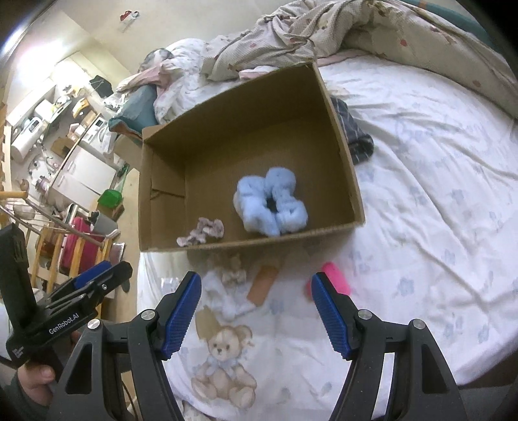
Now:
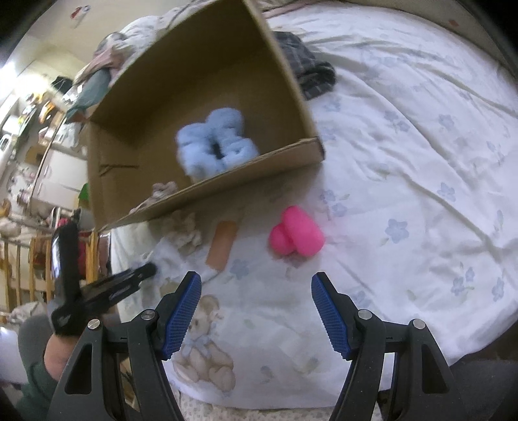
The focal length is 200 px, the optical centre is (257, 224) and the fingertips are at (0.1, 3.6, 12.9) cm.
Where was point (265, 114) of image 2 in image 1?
[314, 178]
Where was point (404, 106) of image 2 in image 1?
[425, 181]
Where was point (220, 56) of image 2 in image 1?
[280, 114]
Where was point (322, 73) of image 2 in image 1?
[362, 144]
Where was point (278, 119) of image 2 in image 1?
[325, 186]
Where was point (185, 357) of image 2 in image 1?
[208, 376]
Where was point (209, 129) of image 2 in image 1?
[268, 185]
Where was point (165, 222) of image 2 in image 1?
[211, 256]
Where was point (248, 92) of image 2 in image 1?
[301, 154]
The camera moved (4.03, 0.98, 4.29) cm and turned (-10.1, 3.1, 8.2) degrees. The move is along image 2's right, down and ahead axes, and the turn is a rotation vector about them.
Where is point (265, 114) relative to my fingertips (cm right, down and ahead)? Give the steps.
In image 1: (314, 178)
Lens distortion: noticeable, but triangulation still works here
With the camera's turn undone = (314, 178) rotated by (10.1, -3.1, -8.2) degrees = (296, 132)
Shift in x = 296 - 265 = 31 px
Pixels from centre = 296 - 257 = 39 px
Depth = (focal length * move right - pixels from centre * move ahead) / shift = (200 * 4.03 - 39 * 4.29) / 31 = (806 - 167.31) / 31 = 638.69 / 31 = 20.6 cm
Right of the camera: about 0.9 cm
Down from the camera: about -12.7 cm
From the fingertips = (right, down, depth) - fingertips = (0.9, -12.7, 20.6) - (0.1, 3.6, 12.9) = (0.8, -16.3, 7.7) cm
Would closing now pinch that exact spot? no
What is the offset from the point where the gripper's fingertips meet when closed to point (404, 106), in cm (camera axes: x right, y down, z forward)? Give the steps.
In image 1: (425, 181)
Lens distortion: too large to triangulate
Depth: about 15.2 cm
Right of the camera: about 17.0 cm
Down from the camera: about -13.6 cm
From the fingertips = (right, down, depth) - fingertips = (17.0, -13.6, 15.2) - (0.1, 3.6, 12.9) = (16.9, -17.2, 2.3) cm
Would closing now pinch that exact spot? no
